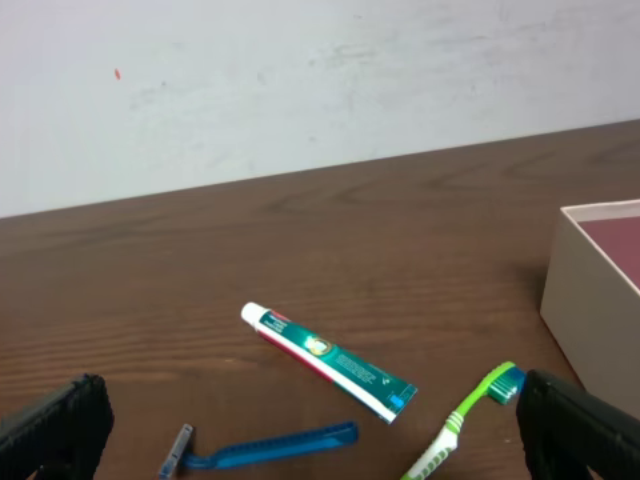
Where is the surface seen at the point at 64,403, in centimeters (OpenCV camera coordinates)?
(-4.7, 3.0, 7.8)

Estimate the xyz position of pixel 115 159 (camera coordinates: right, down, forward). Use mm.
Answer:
(-284, -112, 587)

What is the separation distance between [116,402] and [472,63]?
0.547m

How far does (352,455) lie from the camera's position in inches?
9.99

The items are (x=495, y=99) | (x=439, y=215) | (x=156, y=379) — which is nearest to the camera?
(x=156, y=379)

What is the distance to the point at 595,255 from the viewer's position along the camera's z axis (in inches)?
9.73

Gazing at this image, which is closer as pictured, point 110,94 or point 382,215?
point 382,215

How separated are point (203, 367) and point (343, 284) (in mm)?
140

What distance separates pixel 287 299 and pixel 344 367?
0.353ft

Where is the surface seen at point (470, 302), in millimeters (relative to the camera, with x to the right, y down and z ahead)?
(120, 50, 351)

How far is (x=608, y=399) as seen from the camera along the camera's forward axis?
0.841 ft

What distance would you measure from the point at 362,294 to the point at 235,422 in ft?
0.496

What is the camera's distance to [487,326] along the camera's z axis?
1.076 ft

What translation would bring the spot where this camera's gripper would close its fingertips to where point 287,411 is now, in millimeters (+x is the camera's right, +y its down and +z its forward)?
(-17, 79, 190)

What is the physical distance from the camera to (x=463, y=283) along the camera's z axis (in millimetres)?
371

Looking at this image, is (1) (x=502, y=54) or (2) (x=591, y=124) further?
(2) (x=591, y=124)

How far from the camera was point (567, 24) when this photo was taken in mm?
544

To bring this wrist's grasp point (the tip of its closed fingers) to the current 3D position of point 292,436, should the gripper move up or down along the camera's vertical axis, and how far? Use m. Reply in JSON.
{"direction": "down", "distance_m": 0.088}

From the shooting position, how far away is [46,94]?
0.534m

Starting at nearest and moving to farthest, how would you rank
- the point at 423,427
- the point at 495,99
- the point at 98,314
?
the point at 423,427
the point at 98,314
the point at 495,99

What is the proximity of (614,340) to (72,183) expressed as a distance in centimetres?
64.2

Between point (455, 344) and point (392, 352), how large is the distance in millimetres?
45

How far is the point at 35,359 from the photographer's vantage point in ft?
1.174

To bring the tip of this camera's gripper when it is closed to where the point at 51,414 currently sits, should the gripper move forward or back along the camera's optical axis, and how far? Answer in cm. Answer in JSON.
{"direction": "back", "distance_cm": 2.2}

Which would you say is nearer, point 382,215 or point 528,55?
point 382,215

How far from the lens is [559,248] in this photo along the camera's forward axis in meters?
0.284

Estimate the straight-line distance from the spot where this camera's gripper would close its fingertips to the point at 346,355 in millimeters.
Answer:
212
